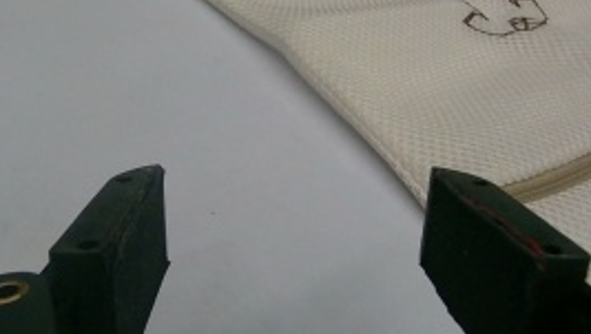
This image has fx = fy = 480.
[request] how far the point at (379, 275) from the point at (330, 206)
In millimetres, please. Return JSON.
[reply] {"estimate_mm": 35}
[request] By how much does the camera's distance to the point at (160, 5) exceed its distance to the point at (202, 171), in millimetres? Return JSON.
[reply] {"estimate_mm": 93}
[request] How far would I have to move to get from the point at (202, 171) to the point at (32, 222) in a straight line, in millimetres? Return JSON.
[reply] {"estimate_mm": 70}
[request] Give me the depth of the point at (457, 217). In millimetres, please. Return JSON.
[reply] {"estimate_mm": 94}
